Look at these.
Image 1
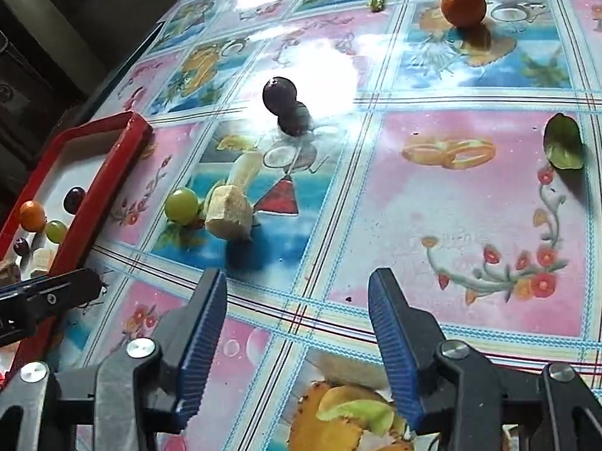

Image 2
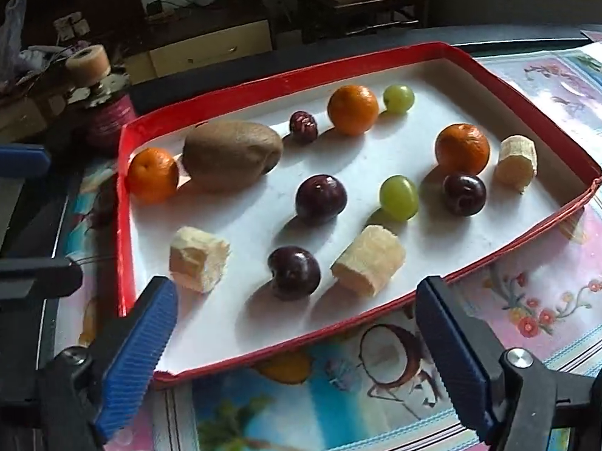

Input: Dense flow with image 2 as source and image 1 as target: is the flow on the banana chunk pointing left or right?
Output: left
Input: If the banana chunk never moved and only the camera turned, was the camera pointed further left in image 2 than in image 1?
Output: yes
